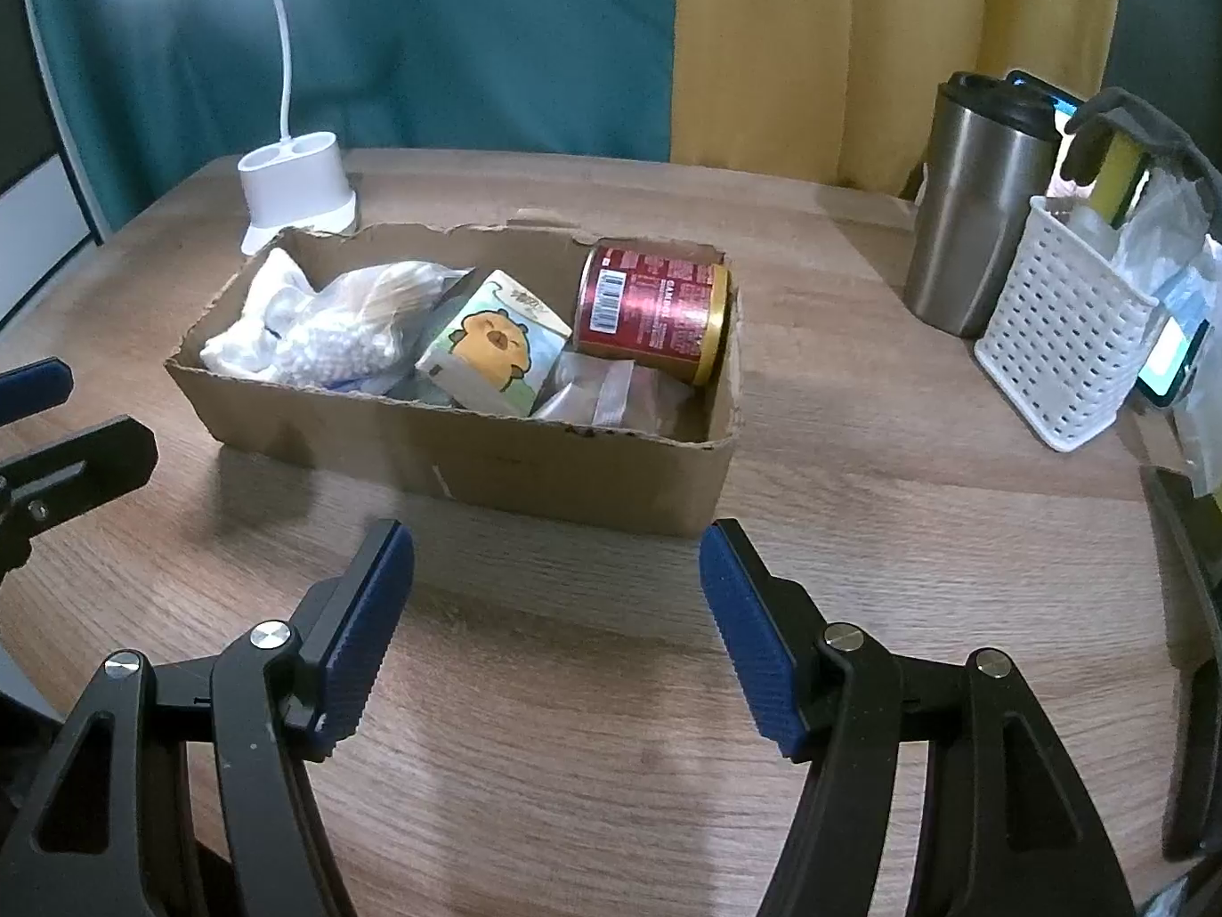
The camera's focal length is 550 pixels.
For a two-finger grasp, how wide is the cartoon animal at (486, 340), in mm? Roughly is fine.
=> 33
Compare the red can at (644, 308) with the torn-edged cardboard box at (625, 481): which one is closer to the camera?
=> torn-edged cardboard box
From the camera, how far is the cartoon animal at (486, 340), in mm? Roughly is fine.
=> 218
